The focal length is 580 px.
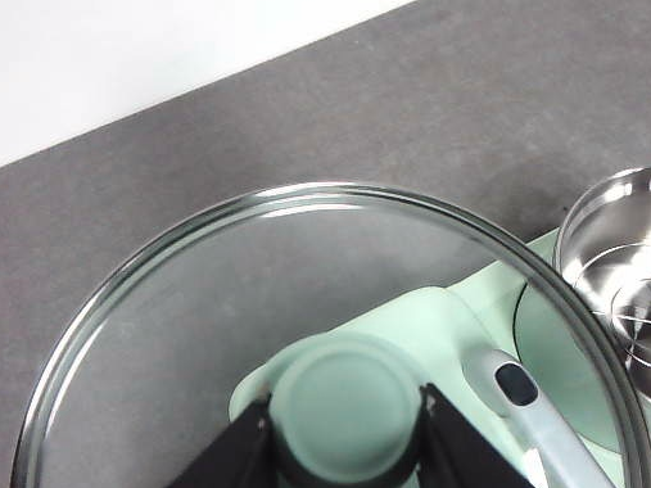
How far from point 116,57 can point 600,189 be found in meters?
0.402

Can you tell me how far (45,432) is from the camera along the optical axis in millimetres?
147

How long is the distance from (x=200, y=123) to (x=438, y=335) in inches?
12.80

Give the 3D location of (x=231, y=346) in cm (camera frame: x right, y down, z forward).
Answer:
(-7.0, 7.7, 43.9)

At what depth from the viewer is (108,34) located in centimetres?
49.2

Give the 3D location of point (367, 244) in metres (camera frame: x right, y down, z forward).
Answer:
(0.033, 0.001, 0.457)

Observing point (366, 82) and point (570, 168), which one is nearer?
point (570, 168)

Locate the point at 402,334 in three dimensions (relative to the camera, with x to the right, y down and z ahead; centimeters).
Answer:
(4.8, 5.6, 35.8)

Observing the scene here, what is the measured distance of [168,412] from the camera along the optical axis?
42.1 centimetres

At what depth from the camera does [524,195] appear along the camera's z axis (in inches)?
19.78

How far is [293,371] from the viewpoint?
116 millimetres

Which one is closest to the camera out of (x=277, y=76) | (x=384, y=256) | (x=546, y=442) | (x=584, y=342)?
(x=584, y=342)

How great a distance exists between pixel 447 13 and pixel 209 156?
0.291m

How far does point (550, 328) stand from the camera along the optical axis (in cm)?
34.6

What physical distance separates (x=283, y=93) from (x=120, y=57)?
0.482 feet

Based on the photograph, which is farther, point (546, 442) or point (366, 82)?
point (366, 82)

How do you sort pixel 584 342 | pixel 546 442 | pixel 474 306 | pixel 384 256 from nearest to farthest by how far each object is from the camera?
pixel 584 342 → pixel 546 442 → pixel 474 306 → pixel 384 256

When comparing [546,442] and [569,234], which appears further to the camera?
[569,234]

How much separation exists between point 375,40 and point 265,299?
30.6 centimetres

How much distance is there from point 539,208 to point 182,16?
0.346 metres

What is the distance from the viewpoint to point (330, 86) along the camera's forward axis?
22.56 inches

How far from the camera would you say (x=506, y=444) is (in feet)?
1.046

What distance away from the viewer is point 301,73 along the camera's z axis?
1.914 ft
